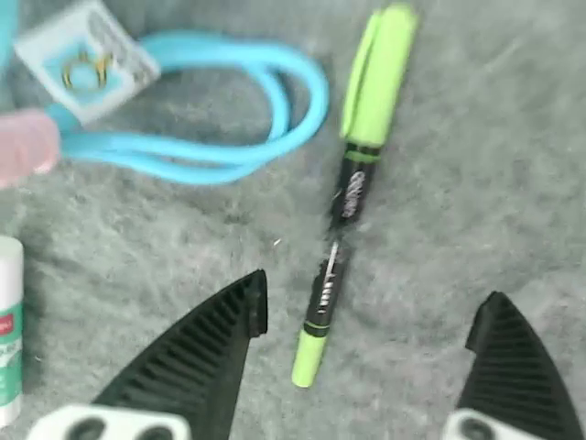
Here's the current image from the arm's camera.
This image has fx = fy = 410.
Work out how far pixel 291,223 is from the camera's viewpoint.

15.5 cm

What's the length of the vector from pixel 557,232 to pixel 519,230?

1.4 cm

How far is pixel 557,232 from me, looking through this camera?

15.3 cm

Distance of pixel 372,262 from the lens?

15.9 cm

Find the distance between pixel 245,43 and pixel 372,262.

9.0 cm

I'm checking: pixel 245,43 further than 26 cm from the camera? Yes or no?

no

